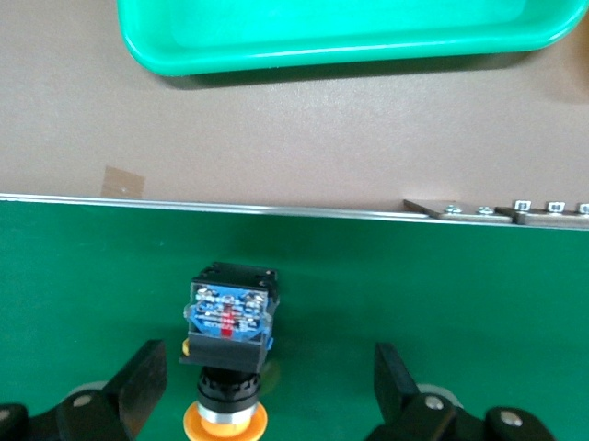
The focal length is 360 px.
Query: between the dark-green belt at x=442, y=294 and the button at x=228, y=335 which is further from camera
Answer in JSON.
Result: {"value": "dark-green belt"}
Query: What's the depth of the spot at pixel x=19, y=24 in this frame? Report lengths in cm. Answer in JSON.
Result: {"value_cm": 23.4}
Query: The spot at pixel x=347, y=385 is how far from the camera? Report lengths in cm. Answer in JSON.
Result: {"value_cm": 18.0}
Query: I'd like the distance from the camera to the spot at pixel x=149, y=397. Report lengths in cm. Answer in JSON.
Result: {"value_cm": 13.4}
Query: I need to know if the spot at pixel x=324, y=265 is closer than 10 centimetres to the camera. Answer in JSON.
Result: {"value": false}
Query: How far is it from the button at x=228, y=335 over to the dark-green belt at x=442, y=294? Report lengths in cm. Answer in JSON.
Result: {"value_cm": 10.0}
